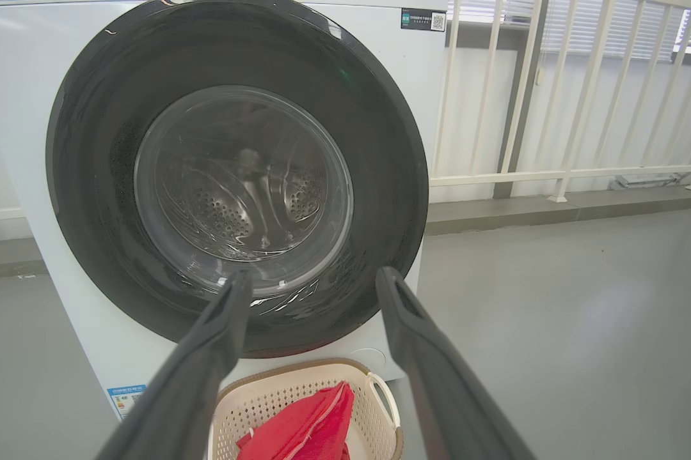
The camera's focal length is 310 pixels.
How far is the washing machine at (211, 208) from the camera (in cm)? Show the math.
Physical size ≈ 55.7 cm
Endpoints: (24, 208), (426, 208)
Size in pixels = 426 - 24 = 402 px
Distance from the camera = focal length × physical size / size in pixels = 310 × 55.7 / 402 = 43.0 cm
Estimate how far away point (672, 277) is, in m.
1.130
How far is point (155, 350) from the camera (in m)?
0.549
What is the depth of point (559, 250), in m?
1.358
